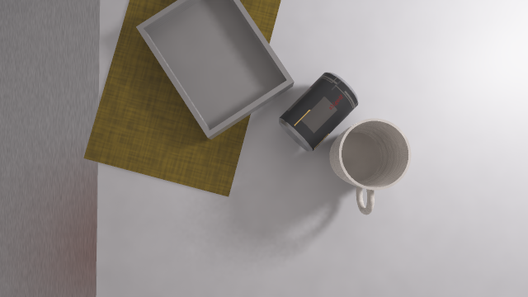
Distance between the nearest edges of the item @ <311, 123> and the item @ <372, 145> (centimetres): 1.2
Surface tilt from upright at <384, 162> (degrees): 5
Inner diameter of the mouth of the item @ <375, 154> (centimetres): 9.2
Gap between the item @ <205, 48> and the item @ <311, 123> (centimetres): 2.4
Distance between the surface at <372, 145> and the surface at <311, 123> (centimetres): 13.4
